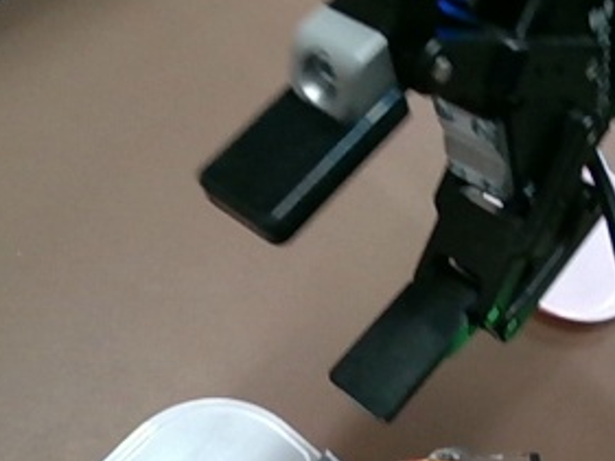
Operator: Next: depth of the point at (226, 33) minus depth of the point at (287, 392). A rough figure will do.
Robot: 143 mm farther.
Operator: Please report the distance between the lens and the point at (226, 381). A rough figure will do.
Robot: About 665 mm.
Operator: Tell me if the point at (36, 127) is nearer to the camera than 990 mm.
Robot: yep
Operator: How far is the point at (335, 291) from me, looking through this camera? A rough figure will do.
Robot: Looks like 725 mm.
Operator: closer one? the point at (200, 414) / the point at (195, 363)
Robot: It's the point at (200, 414).
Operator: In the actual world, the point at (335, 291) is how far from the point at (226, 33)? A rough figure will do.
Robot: It comes to 272 mm.
